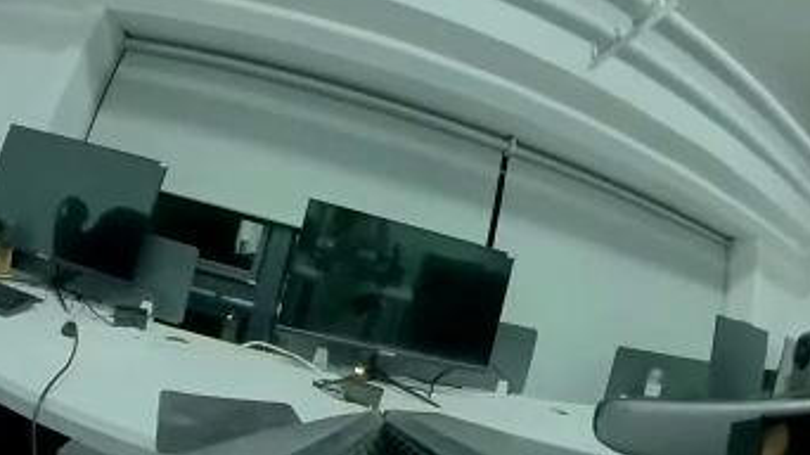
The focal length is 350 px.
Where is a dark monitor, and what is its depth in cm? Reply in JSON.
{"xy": [403, 285], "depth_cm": 93.0}
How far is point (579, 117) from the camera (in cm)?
130.1
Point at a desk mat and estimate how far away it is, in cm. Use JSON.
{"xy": [230, 418], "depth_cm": 56.0}
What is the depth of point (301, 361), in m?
1.009
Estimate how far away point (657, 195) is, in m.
1.499
